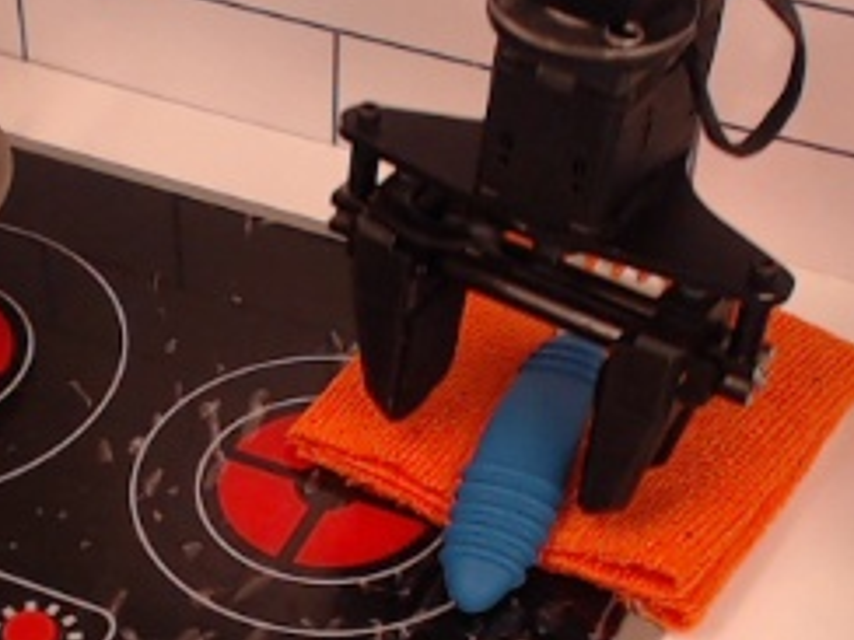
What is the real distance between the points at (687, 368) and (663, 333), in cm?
0.9
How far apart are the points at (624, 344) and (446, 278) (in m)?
0.049
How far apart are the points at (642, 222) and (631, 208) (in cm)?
0.5
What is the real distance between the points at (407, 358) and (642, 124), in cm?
8.1
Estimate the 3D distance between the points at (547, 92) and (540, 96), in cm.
0.2
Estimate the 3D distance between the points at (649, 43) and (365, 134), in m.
0.076
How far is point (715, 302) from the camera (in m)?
0.429
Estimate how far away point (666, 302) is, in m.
0.428
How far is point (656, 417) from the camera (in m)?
0.433
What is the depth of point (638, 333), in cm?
43.2
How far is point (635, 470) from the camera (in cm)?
44.6
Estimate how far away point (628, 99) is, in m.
0.405
